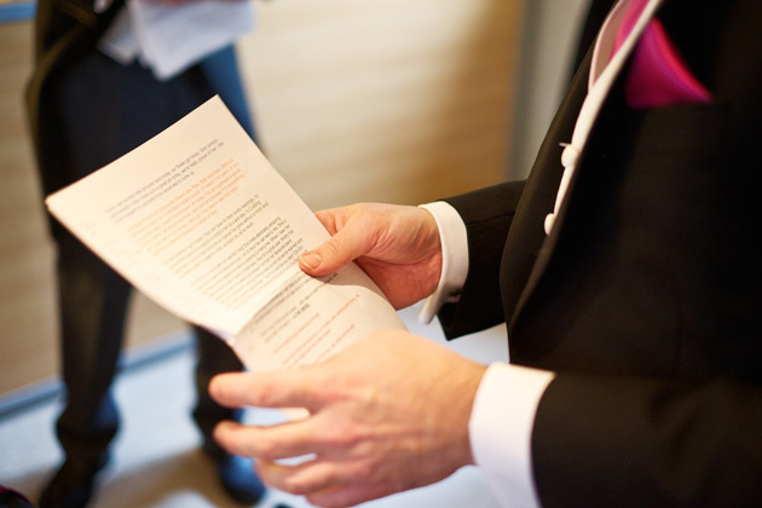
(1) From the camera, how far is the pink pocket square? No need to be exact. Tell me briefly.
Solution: Depth: 66cm.
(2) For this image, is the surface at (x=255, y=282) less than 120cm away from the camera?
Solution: yes
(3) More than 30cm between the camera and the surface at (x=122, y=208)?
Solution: yes
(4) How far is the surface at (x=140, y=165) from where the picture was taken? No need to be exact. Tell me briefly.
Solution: Around 72cm.
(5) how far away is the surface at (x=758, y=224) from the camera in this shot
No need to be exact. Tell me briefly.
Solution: Looks like 67cm.
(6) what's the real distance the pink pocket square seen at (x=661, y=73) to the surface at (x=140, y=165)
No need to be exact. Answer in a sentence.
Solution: It's about 44cm.
